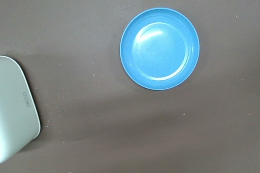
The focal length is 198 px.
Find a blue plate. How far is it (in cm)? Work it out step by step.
Position in the image: (159, 48)
Opposite edges: (159, 7), (159, 90)
Size in the image = 90 - 7 = 83 px
Real size: about 19.9 cm
Distance from the camera = focal length * real size / size in the image = 198 * 19.9 / 83 = 47.5 cm
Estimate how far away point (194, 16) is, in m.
0.491
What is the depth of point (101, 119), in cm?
54.8
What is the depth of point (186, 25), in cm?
47.9
